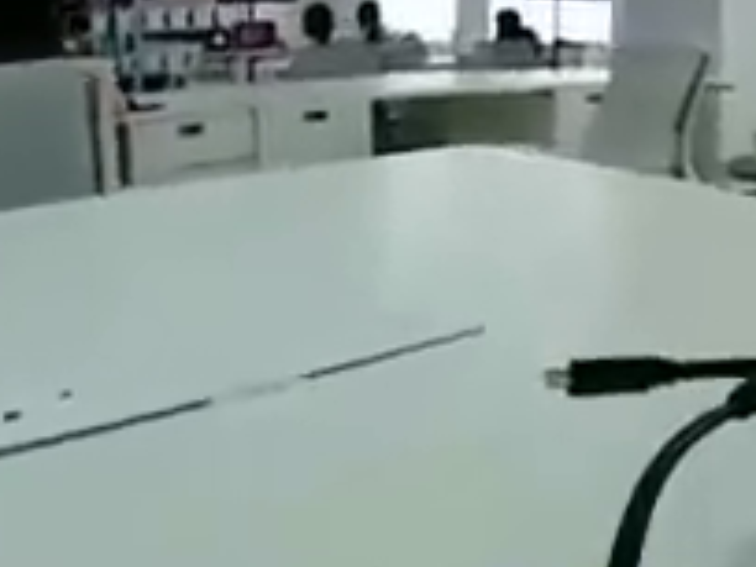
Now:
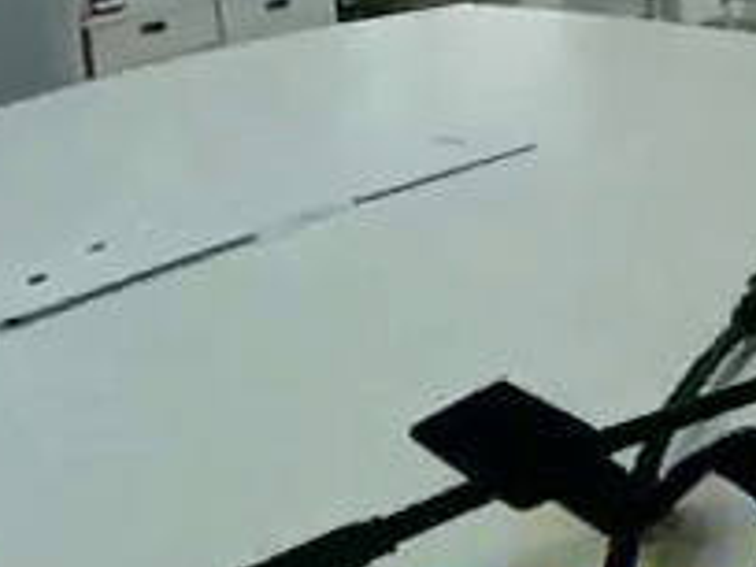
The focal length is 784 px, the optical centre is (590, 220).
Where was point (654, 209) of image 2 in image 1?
[581, 408]
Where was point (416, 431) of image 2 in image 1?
out of view
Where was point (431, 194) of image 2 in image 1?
[381, 373]
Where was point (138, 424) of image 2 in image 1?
out of view
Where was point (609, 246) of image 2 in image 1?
[525, 447]
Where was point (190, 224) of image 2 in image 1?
[162, 377]
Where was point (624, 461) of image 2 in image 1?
out of view
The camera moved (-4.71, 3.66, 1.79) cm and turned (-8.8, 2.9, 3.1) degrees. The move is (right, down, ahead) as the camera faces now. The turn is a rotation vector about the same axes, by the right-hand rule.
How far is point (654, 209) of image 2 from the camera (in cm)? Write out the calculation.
In image 1: (581, 408)
Lens distortion: small
Without the rotation = (581, 408) rotated by (8.8, -2.9, -3.1) degrees = (549, 286)
Disparity in x = 549 - 654 = -105 px
Pixels from centre = 549 - 590 = -41 px
Depth = (focal length · move right - pixels from centre · move ahead) / disparity = (784 · (-4.71) - (-41) · 1.79) / (-105) = (-3692.64 - (-73.39)) / (-105) = -3619.25 / (-105) = 34.5 cm
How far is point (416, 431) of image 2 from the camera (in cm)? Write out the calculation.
In image 1: out of view, so can't triangulate
Depth ≈ 19.7 cm
